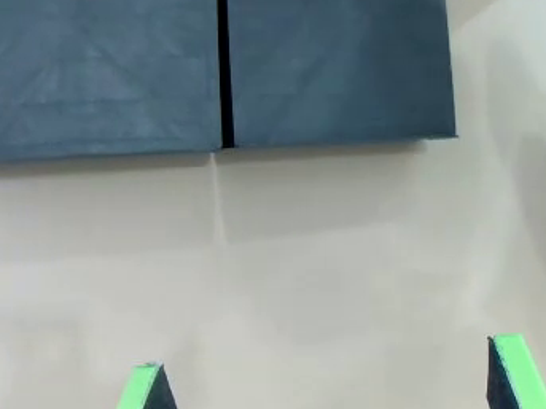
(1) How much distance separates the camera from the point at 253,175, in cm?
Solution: about 51.4 cm
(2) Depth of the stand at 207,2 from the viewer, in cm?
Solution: about 43.8 cm
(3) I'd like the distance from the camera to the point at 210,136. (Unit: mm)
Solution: about 444 mm
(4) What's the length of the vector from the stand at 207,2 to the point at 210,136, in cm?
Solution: about 10.7 cm
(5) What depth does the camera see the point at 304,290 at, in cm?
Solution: about 50.3 cm
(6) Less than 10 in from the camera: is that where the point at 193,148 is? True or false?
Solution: false
